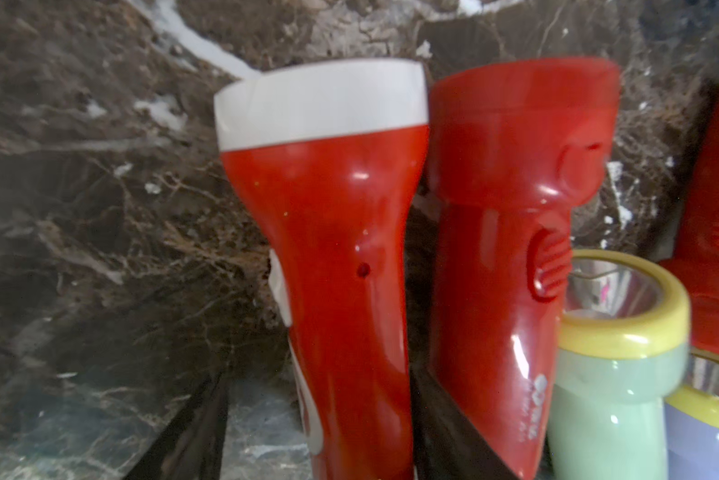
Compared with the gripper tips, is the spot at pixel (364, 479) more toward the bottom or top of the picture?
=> bottom
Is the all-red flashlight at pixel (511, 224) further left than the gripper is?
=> no
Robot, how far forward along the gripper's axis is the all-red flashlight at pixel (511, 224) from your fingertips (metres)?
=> around 0.010 metres
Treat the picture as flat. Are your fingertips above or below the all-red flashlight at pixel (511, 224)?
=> below
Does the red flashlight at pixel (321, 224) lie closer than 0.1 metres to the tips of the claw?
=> yes
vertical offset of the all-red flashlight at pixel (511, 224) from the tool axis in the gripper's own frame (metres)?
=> up by 0.048 metres
